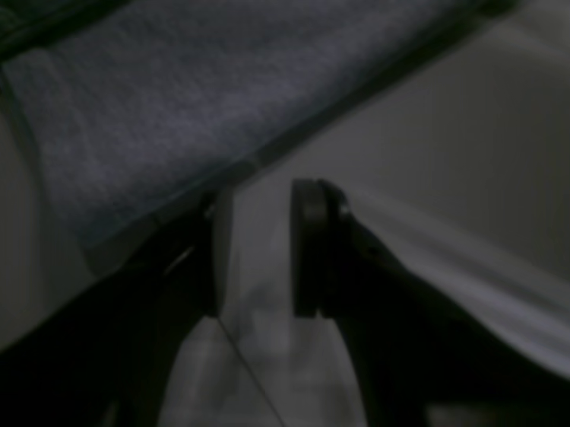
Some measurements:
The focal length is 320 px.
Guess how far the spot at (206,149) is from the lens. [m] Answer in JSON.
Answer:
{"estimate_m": 0.128}
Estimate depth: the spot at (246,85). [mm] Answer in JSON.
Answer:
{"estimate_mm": 132}
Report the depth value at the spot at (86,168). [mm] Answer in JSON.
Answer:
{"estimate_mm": 125}
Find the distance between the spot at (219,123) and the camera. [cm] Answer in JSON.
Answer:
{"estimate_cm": 12.9}
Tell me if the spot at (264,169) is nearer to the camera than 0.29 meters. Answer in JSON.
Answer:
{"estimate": true}
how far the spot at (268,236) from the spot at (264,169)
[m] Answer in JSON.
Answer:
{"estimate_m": 0.028}
